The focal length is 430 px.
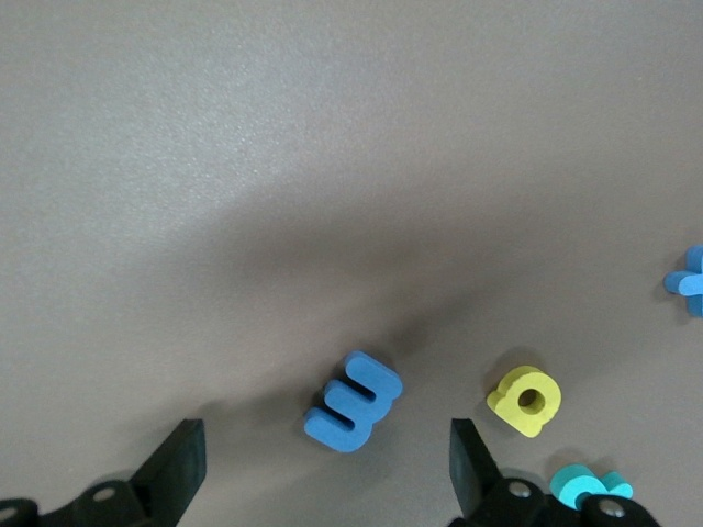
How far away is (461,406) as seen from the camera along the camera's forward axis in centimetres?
17.3

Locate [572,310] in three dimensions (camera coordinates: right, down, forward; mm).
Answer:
(88, 17, 171)

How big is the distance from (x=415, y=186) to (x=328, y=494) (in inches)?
5.03

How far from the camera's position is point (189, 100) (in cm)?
14.2

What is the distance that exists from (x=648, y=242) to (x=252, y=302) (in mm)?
158

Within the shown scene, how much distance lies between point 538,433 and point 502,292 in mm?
65

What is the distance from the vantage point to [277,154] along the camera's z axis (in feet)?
0.486

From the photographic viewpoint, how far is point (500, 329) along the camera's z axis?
16.9 centimetres

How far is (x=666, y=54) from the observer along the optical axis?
0.518 ft

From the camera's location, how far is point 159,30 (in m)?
0.138

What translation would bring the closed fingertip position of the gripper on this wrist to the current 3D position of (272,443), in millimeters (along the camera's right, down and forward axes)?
(-22, 6, 2)

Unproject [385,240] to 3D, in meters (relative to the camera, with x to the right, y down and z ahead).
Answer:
(0.011, -0.010, 0.158)

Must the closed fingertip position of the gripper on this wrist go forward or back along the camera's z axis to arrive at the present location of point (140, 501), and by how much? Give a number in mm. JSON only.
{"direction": "back", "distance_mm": 55}

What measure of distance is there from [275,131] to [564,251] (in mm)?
119

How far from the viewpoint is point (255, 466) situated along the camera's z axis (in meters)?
0.167

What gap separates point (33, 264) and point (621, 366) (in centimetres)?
22.9

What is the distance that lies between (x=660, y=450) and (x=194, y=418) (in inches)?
7.88

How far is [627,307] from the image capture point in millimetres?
174

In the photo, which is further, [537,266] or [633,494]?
[633,494]

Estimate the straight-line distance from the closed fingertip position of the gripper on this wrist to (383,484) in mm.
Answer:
37

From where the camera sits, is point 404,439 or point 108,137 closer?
point 108,137

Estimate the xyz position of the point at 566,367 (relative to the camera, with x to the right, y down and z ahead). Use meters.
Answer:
(0.088, 0.041, 0.175)

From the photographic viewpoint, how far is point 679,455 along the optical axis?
0.621 ft

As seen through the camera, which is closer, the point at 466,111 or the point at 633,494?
the point at 466,111

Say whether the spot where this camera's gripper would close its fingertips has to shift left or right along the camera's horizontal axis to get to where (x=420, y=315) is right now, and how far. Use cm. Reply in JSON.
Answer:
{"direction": "right", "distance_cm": 3.5}
